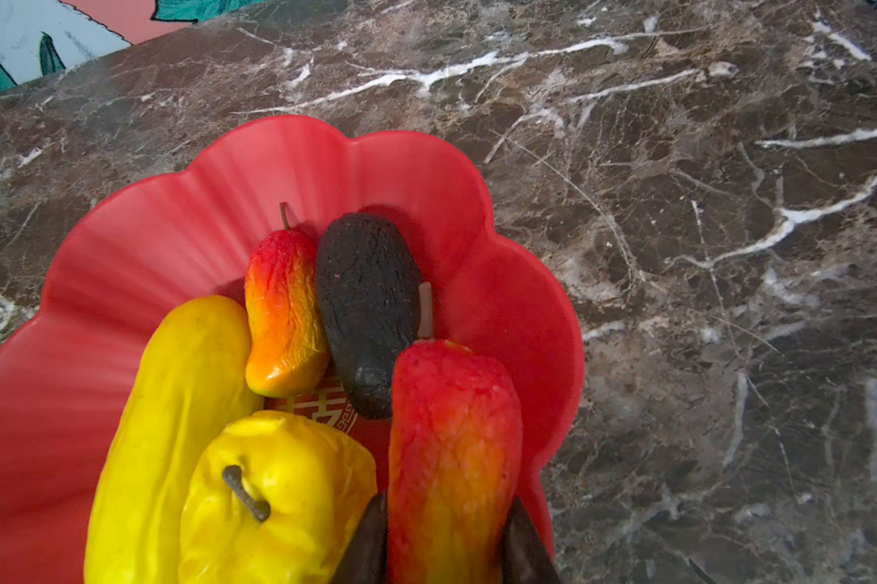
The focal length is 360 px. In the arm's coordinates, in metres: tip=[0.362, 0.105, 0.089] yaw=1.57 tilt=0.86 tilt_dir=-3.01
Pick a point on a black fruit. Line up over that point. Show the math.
Black fruit: at (369, 279)
Spot straight below the gripper: (437, 510)
Gap right in the picture ≈ -0.032 m
Gap up in the picture ≈ 0.078 m
Picture right, in the arm's axes = (cos(yaw), sin(yaw)) = (cos(1.57), sin(1.57)) = (0.001, 1.000)
Picture up, in the arm's axes = (-sin(yaw), cos(yaw)) = (-1.000, 0.001)
Move = gap right · picture right + gap up · picture up = -0.032 · (0.001, 1.000) + 0.078 · (-1.000, 0.001) = (-0.078, -0.032) m
Goal = tip + move = (0.362, 0.105) + (-0.078, -0.032) = (0.284, 0.073) m
Distance to move = √((-0.078)² + (-0.032)²) = 0.084 m
Lined up already (within 0.02 m)? 0.084 ≥ 0.02, so no
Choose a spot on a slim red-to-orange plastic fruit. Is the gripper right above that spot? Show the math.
Slim red-to-orange plastic fruit: at (457, 409)
Spot straight below the gripper: (437, 510)
Gap right in the picture ≈ 0.009 m
Gap up in the picture ≈ 0.021 m
Picture right, in the arm's axes = (cos(yaw), sin(yaw)) = (cos(1.57), sin(1.57)) = (0.001, 1.000)
Picture up, in the arm's axes = (-sin(yaw), cos(yaw)) = (-1.000, 0.001)
Move = gap right · picture right + gap up · picture up = 0.009 · (0.001, 1.000) + 0.021 · (-1.000, 0.001) = (-0.021, 0.009) m
Goal = tip + move = (0.362, 0.105) + (-0.021, 0.009) = (0.341, 0.114) m
Distance to move = √((-0.021)² + 0.009²) = 0.023 m
Lined up (within 0.02 m)? 0.023 ≥ 0.02, so no
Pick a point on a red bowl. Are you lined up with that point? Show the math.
Red bowl: at (162, 247)
Spot straight below the gripper: (437, 510)
Gap right in the picture ≈ -0.150 m
Gap up in the picture ≈ 0.110 m
Picture right, in the arm's axes = (cos(yaw), sin(yaw)) = (cos(1.57), sin(1.57)) = (0.001, 1.000)
Picture up, in the arm's axes = (-sin(yaw), cos(yaw)) = (-1.000, 0.001)
Move = gap right · picture right + gap up · picture up = -0.150 · (0.001, 1.000) + 0.110 · (-1.000, 0.001) = (-0.110, -0.150) m
Goal = tip + move = (0.362, 0.105) + (-0.110, -0.150) = (0.252, -0.045) m
Distance to move = √((-0.110)² + (-0.150)²) = 0.186 m
Lined up (within 0.02 m)? 0.186 ≥ 0.02, so no
